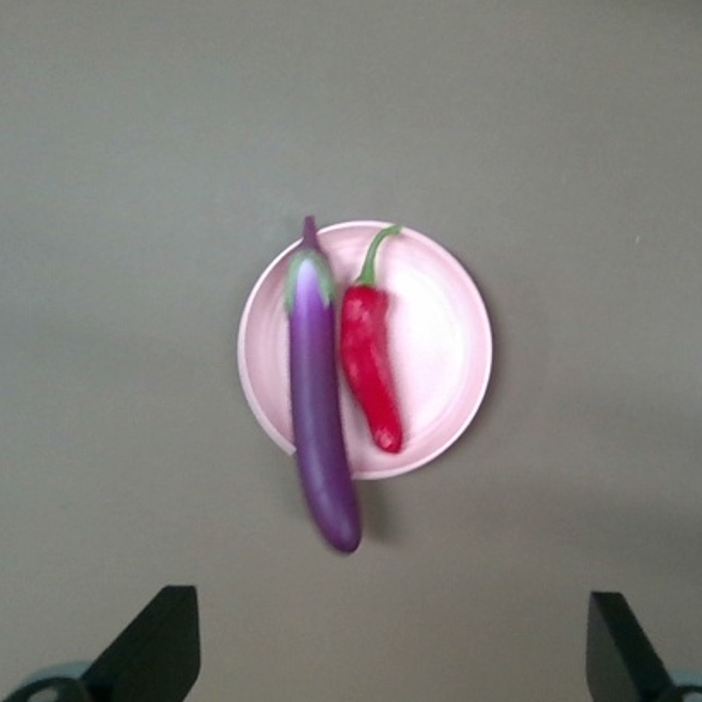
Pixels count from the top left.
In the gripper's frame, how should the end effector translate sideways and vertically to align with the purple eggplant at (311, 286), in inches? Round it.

left: 3 and up: 4

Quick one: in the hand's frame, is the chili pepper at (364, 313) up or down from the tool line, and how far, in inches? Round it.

up: 3

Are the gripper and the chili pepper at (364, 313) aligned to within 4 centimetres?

no

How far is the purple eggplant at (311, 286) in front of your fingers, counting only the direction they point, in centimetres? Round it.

33

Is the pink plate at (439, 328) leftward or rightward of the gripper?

right

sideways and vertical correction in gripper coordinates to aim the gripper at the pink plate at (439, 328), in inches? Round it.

right: 1 and up: 3

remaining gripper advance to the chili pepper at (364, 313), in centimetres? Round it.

34

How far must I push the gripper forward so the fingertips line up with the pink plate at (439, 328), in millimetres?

368

